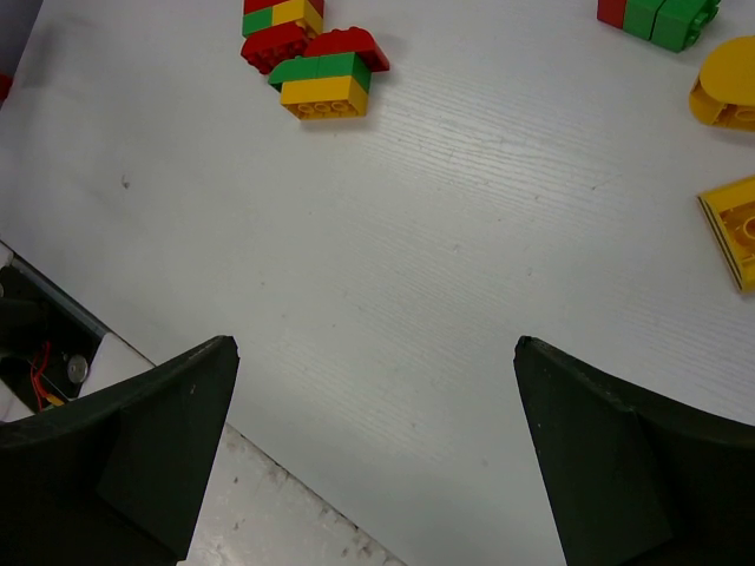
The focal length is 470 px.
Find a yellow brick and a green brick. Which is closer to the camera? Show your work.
Yellow brick: pixel (336, 97), depth: about 35.3 cm
Green brick: pixel (673, 22), depth: about 27.0 cm
Compare the depths: 27.0 < 35.3
Closer: green brick
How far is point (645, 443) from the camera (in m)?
0.076
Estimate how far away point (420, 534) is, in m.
0.320
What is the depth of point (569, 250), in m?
0.303
